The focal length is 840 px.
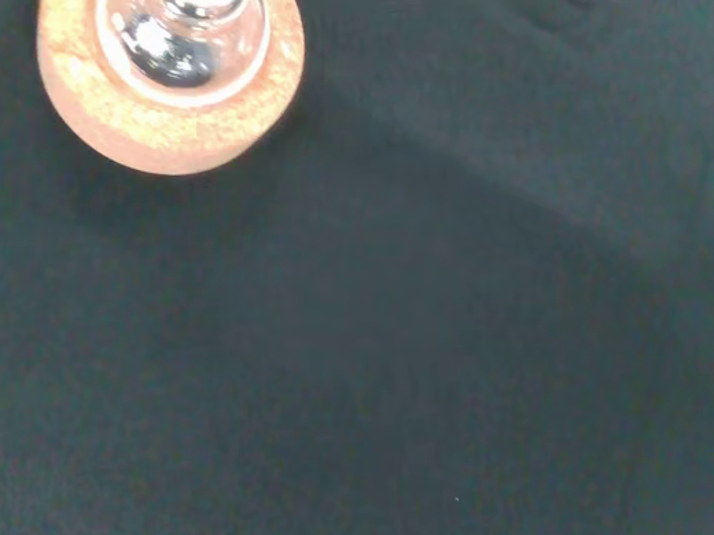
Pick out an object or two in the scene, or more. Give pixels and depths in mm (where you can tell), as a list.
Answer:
- flask [180, 28]: 236 mm
- cork ring [110, 132]

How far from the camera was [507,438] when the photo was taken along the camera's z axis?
1.022ft

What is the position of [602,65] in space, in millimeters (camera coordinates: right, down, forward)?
(102, -85, 348)

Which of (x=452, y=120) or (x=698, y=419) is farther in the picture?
(x=698, y=419)

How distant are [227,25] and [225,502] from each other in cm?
14.7

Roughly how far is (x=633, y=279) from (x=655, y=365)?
0.119ft

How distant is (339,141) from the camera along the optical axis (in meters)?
0.300

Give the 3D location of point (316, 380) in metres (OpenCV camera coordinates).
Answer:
(-0.014, 0.039, 0.286)

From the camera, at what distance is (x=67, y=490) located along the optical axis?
0.833 ft

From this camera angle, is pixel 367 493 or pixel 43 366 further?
pixel 367 493

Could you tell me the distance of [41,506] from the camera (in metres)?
0.251

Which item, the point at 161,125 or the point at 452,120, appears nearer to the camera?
the point at 161,125

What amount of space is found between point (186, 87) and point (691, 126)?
8.91 inches

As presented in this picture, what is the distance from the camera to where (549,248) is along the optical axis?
0.329 metres

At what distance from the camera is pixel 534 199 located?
32.8 centimetres

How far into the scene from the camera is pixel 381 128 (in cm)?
30.7

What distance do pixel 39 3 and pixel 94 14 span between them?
0.117ft

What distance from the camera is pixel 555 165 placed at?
1.096ft
